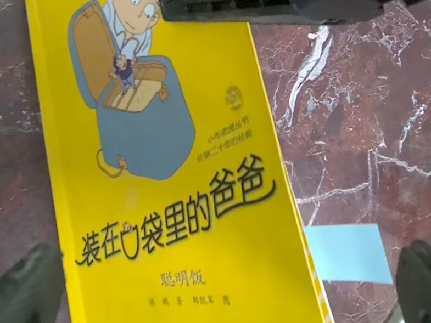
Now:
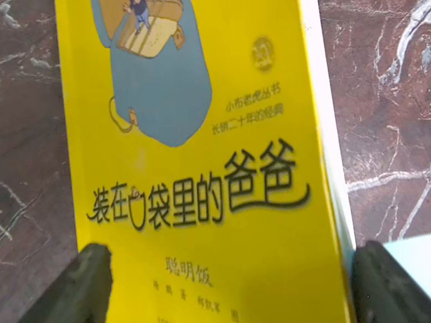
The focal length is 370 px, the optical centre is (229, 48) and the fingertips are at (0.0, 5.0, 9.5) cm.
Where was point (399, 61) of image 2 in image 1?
[291, 109]
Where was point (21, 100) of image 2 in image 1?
out of view
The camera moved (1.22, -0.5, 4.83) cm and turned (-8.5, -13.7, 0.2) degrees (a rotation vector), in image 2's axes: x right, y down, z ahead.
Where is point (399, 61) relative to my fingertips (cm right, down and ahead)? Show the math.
In image 1: (291, 109)
Lens distortion: small
With the camera's turn undone = (291, 109) rotated by (8.5, 13.7, -0.2) degrees = (386, 55)
Parallax in x = 386 - 399 = -13 px
Pixels from centre = 386 - 229 = 157 px
Depth = (focal length * move right - pixels from centre * move ahead) / parallax = (370 * 1.22 - 157 * 4.83) / (-13) = (451.4 - 758.31) / (-13) = -306.91 / (-13) = 23.6 cm
Right of the camera = (x - centre x) * depth / focal length = (399 - 229) * 23.6 / 370 = 10.8 cm
Down from the camera = (y - centre y) * depth / focal length = (61 - 48) * 23.6 / 370 = 0.8 cm
From the fingertips = (right, down, depth) - fingertips = (10.8, 0.8, 23.6) - (0.0, 5.0, 9.5) = (10.8, -4.2, 14.1) cm
Would the fingertips close on that exact spot? no
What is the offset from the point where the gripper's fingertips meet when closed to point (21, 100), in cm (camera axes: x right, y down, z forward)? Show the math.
In image 1: out of view, so can't triangulate
Depth ≈ 19.5 cm
Right of the camera ≈ -11.0 cm
Down from the camera ≈ 2.5 cm
From the fingertips = (right, down, depth) - fingertips = (-11.0, 2.5, 19.5) - (0.0, 5.0, 9.5) = (-11.0, -2.5, 10.0) cm
Would the fingertips close on that exact spot? no
